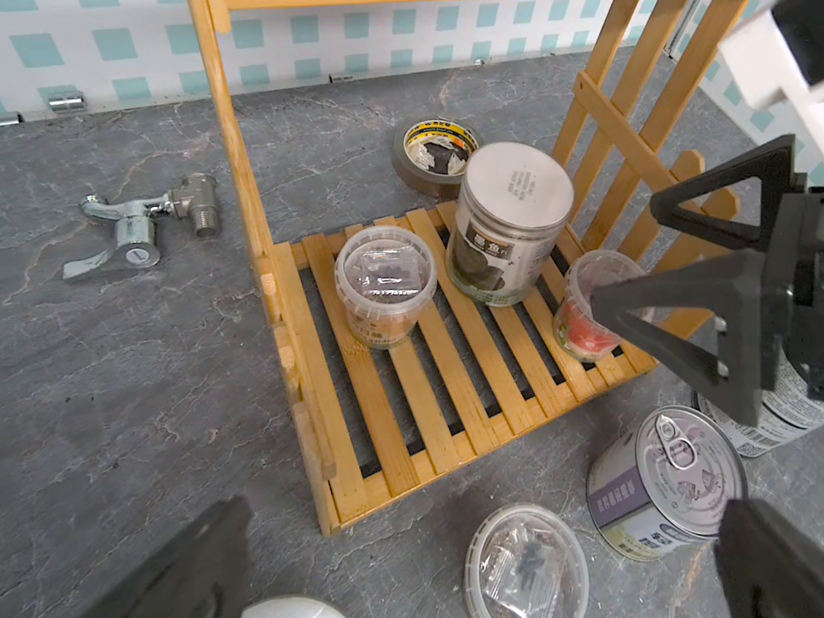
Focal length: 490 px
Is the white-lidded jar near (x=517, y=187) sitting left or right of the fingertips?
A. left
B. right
B.

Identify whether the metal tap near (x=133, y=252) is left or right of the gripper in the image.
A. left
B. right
A.

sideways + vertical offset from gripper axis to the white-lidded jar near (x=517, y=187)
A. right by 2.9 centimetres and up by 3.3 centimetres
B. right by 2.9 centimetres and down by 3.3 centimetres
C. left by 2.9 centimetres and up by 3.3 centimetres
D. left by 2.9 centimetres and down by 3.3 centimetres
B.

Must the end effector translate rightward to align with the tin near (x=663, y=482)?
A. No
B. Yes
B.

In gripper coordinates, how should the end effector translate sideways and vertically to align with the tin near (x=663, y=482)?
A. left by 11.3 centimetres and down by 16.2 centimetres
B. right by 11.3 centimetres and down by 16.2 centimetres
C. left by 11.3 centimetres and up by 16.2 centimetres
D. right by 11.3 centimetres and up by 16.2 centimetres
B.

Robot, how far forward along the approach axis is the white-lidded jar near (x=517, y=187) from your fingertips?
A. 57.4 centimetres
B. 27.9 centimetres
B.

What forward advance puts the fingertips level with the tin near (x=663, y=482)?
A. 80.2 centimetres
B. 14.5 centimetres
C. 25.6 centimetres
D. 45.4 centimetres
B.

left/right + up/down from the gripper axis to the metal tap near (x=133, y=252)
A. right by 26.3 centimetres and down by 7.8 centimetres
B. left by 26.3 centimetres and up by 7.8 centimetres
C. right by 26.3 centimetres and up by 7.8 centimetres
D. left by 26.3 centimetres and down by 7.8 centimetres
D.

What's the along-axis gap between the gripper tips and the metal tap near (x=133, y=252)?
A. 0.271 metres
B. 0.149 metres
A.

